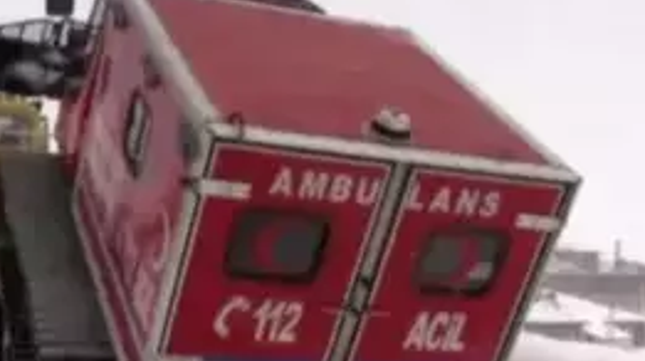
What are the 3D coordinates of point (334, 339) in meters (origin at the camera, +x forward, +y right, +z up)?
(7.42, 0.07, -0.95)

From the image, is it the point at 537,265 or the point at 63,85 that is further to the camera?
the point at 63,85

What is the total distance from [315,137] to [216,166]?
59 centimetres

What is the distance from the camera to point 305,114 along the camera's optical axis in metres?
7.04

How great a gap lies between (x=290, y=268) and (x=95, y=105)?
2.84 meters

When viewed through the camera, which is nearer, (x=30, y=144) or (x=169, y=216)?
(x=169, y=216)

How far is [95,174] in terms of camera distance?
8997mm

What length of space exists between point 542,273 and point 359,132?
1.60m

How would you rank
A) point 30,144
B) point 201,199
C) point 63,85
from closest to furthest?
point 201,199
point 63,85
point 30,144

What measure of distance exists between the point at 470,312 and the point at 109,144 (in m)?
2.76

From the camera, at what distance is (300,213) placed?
275 inches

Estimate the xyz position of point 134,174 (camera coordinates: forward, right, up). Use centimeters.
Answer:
(787, -119, 4)

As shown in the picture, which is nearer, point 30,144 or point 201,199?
point 201,199

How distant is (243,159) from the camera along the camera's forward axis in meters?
6.63

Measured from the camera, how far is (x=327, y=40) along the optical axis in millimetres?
8607

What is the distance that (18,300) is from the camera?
8.81m

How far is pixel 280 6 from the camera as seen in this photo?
372 inches

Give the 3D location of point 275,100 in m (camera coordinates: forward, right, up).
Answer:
(7.10, -0.27, 0.46)

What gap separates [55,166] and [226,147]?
11.9ft

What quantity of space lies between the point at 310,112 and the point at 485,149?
43.5 inches

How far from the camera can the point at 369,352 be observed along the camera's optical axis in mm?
7568

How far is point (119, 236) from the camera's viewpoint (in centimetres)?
802

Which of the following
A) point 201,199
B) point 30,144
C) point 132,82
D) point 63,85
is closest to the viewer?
point 201,199
